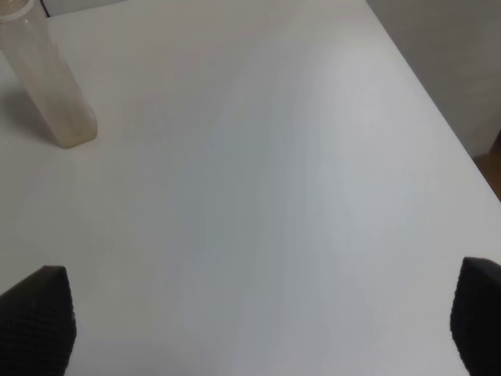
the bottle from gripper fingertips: 372 mm.
